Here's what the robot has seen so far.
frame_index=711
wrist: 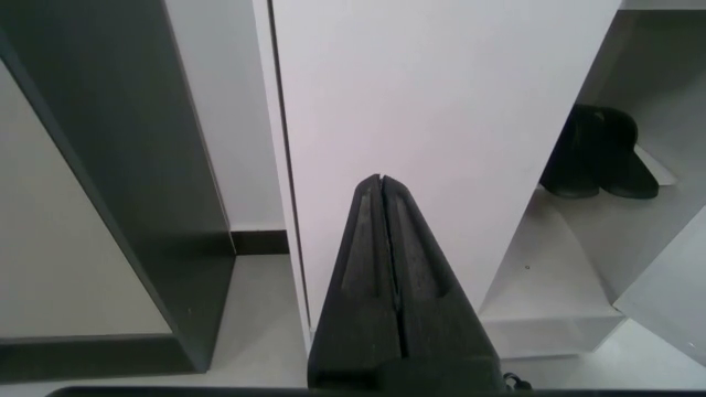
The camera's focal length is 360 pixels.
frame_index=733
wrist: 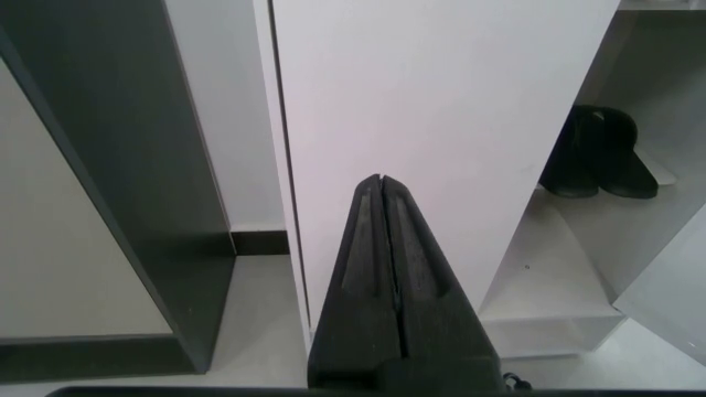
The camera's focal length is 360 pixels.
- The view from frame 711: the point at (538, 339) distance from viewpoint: 69.3 cm
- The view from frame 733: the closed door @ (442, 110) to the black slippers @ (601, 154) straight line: 34.5 cm
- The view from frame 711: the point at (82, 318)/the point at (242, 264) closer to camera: The point at (82, 318)
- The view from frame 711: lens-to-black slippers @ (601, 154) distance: 52.2 cm
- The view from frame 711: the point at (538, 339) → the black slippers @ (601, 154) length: 37.3 cm
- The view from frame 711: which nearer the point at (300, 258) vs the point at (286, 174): The point at (286, 174)
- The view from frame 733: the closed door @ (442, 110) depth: 32.8 cm
